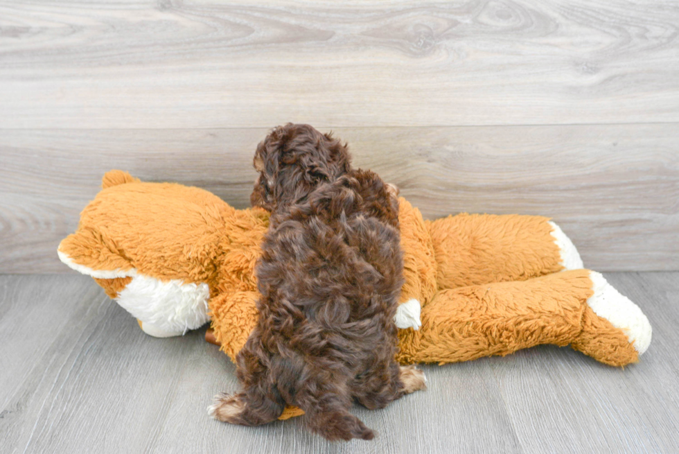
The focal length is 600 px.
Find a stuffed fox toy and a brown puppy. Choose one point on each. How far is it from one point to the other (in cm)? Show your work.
Stuffed fox toy: at (441, 274), depth: about 69.1 cm
Brown puppy: at (323, 290), depth: about 54.3 cm
Difference in the image plane: about 13.2 cm
Depth difference = 69.1 - 54.3 = 14.8 cm
Distance = sqrt(difference in the image plane^2 + depth difference^2) = sqrt(13.2^2 + 14.8^2) = 19.8 cm
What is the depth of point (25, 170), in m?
0.760
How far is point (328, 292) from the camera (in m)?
0.543
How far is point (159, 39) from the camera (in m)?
0.688
